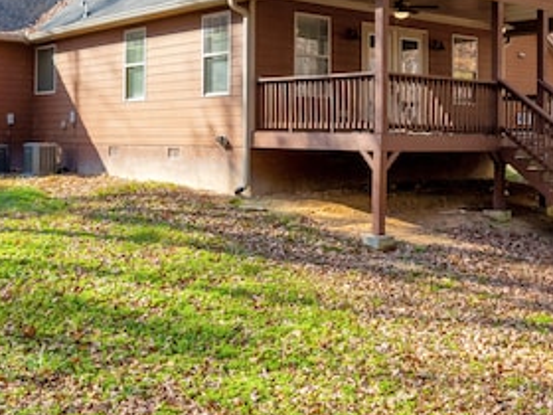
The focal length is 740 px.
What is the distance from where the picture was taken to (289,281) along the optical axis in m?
7.96

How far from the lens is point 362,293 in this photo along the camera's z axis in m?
7.84

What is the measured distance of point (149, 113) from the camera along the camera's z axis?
45.9 feet

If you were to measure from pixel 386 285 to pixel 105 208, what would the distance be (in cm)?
452

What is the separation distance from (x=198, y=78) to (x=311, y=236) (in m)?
4.36

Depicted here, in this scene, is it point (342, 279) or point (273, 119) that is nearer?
point (342, 279)

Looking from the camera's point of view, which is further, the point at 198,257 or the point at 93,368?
the point at 198,257

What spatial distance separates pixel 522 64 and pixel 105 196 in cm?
1099

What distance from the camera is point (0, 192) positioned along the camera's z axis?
1199cm

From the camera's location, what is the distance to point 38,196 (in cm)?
1166

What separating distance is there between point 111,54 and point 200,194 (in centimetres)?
446

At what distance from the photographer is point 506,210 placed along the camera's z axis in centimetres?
1170

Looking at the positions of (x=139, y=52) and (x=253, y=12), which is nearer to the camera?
(x=253, y=12)

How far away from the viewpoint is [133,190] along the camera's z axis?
1225cm

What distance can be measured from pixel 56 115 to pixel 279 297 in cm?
1080

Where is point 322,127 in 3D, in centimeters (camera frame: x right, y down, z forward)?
(68, -118, 1079)

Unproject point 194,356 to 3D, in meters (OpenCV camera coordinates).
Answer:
(-0.65, 1.18, 6.08)

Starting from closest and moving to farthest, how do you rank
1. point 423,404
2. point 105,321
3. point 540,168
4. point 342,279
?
point 423,404
point 105,321
point 342,279
point 540,168

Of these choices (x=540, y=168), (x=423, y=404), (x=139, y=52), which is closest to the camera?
(x=423, y=404)

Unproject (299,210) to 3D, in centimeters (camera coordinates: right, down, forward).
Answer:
(34, 3, 1123)

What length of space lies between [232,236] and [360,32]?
5.82 m

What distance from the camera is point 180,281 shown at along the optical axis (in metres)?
7.63

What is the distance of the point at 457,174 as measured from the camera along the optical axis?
15.0 m
